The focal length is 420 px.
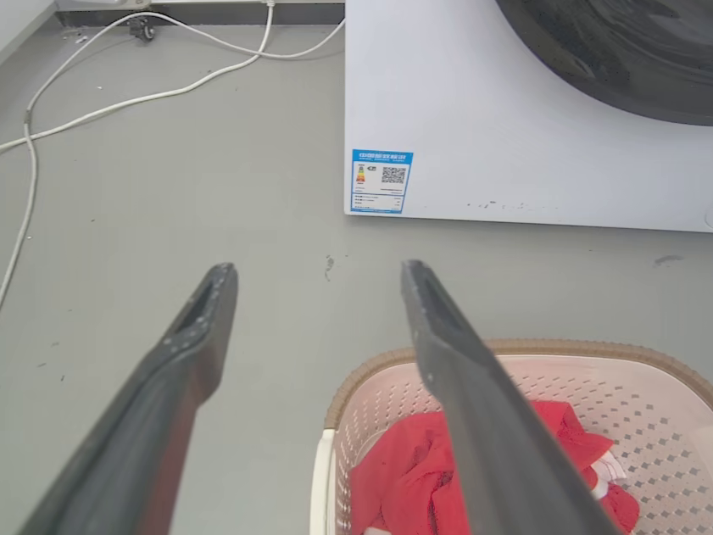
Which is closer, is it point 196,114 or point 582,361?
point 582,361

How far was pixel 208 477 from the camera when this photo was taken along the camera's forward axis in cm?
41.9

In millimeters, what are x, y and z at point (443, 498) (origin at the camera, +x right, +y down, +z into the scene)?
(66, 176, 326)

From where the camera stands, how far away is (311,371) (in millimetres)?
480

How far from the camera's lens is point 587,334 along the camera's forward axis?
1.665ft

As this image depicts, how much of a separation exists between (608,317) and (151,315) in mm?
569

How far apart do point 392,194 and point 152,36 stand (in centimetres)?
79.1

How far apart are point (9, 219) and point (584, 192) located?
82.8cm

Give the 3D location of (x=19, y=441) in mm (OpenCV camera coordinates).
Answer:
(-374, 195, 433)

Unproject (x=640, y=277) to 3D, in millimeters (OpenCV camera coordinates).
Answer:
(366, 13, 551)

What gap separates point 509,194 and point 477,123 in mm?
123

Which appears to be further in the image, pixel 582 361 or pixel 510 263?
pixel 510 263

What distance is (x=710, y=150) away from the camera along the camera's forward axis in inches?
17.13

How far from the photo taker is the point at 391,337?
0.504m

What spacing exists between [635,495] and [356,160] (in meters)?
0.422

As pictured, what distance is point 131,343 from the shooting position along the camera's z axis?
499 mm

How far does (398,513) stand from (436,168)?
348 millimetres

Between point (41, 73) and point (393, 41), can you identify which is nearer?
point (393, 41)

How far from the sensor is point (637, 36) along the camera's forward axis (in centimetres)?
30.9

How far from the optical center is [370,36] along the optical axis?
0.350 m

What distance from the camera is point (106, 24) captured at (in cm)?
92.2

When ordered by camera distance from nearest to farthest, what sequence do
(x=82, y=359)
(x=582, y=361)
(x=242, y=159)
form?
(x=582, y=361) → (x=82, y=359) → (x=242, y=159)

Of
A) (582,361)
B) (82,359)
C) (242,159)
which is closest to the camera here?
(582,361)
